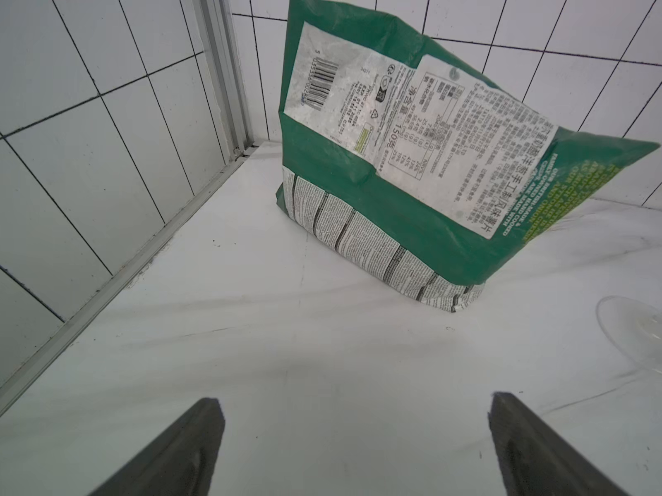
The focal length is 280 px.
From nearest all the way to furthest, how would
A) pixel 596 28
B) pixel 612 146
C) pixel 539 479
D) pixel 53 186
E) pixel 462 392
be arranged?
pixel 539 479 → pixel 612 146 → pixel 462 392 → pixel 53 186 → pixel 596 28

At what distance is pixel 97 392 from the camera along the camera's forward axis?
0.588 feet

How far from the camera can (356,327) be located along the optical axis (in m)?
0.209

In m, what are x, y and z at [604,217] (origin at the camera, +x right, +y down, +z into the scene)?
(0.316, -0.033, 0.307)

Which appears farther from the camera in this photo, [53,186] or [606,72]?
[606,72]

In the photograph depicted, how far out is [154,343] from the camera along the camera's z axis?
7.92 inches

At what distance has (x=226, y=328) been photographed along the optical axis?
0.208 m

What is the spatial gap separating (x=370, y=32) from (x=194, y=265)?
21.9cm

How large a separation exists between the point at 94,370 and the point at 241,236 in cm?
14.0

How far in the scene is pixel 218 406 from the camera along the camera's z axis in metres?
0.094

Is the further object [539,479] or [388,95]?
[388,95]

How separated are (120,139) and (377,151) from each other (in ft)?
0.861

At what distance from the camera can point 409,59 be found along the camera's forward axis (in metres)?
0.175

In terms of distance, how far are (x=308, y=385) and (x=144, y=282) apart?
0.537 feet

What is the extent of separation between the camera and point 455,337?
8.04 inches

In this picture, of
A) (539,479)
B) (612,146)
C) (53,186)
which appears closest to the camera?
(539,479)

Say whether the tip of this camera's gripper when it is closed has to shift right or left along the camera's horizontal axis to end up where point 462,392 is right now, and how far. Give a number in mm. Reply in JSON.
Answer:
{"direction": "right", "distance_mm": 81}

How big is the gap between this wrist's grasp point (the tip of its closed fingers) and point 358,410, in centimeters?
8.9

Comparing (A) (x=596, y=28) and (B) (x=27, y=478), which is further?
(A) (x=596, y=28)

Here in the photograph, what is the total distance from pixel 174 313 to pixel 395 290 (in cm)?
17.4

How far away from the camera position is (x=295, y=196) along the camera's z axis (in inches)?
9.70

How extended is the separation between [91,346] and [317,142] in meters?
0.210

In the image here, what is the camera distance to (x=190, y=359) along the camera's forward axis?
193mm

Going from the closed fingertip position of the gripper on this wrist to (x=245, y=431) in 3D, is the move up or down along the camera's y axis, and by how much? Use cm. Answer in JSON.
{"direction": "down", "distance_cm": 4.9}

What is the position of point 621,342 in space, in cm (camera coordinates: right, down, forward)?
(22.3, 6.8, 20.3)

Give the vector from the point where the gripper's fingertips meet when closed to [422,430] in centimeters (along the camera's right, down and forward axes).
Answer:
(5.0, 5.2, 6.9)

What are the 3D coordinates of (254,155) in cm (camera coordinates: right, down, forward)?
(-10.4, -11.9, 39.1)
